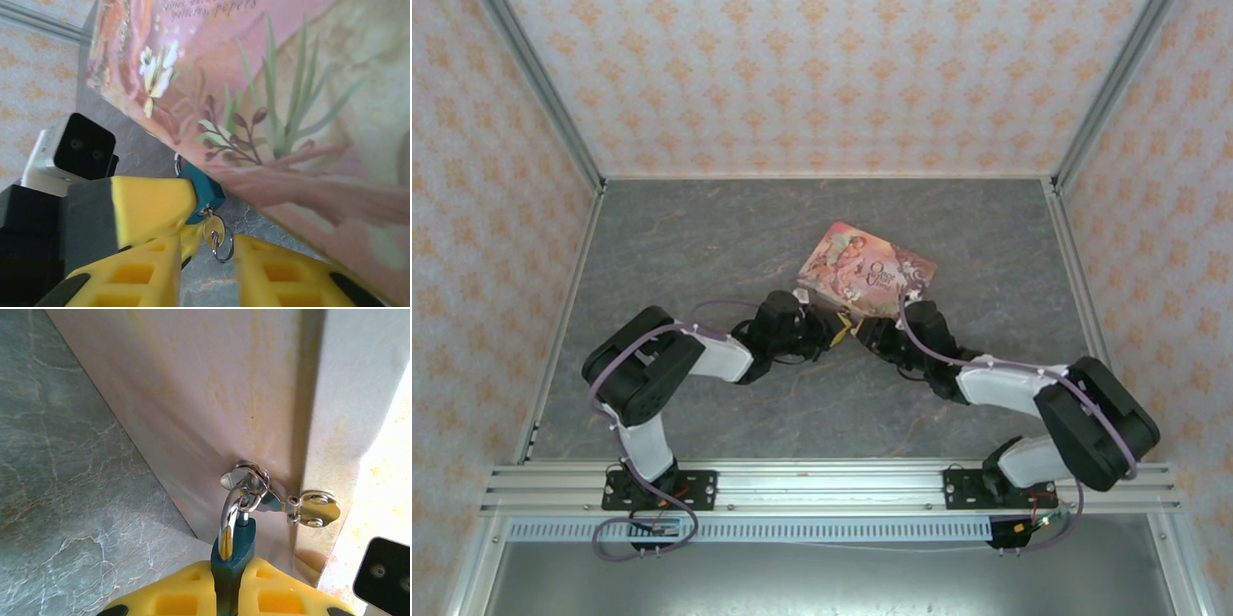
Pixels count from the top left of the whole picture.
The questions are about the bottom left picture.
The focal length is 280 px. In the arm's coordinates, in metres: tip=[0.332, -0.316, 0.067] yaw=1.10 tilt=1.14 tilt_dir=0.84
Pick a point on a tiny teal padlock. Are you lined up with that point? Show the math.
Tiny teal padlock: at (235, 555)
Where the gripper would land if lowered vertically: (104, 523)
Error right in the image ≈ -0.001 m
Error up in the image ≈ 0.017 m, ignoring height (the point only appears below the landing spot because of the viewpoint)
Image right, in the arm's axes = (cos(yaw), sin(yaw)) = (cos(1.10), sin(1.10)) = (0.454, 0.891)
Image up, in the arm's axes = (-sin(yaw), cos(yaw)) = (-0.891, 0.454)
Move = error right · image right + error up · image up = -0.001 · (0.454, 0.891) + 0.017 · (-0.891, 0.454) = (-0.016, 0.007) m
Target = tip + move = (0.332, -0.316) + (-0.016, 0.007) = (0.316, -0.309) m
Length of the move = √((-0.016)² + 0.007²) = 0.017 m
Lined up (within 0.02 m)? 0.017 < 0.02, so yes
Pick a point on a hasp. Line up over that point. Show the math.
Hasp: at (311, 506)
Where the gripper would land if lowered vertically: (104, 523)
Error right in the image ≈ 0.018 m
Error up in the image ≈ 0.026 m
Image right, in the arm's axes = (cos(yaw), sin(yaw)) = (cos(1.10), sin(1.10)) = (0.454, 0.891)
Image up, in the arm's axes = (-sin(yaw), cos(yaw)) = (-0.891, 0.454)
Move = error right · image right + error up · image up = 0.018 · (0.454, 0.891) + 0.026 · (-0.891, 0.454) = (-0.015, 0.028) m
Target = tip + move = (0.332, -0.316) + (-0.015, 0.028) = (0.317, -0.288) m
Length of the move = √((-0.015)² + 0.028²) = 0.032 m
Already lined up (within 0.02 m)? 0.032 ≥ 0.02, so no
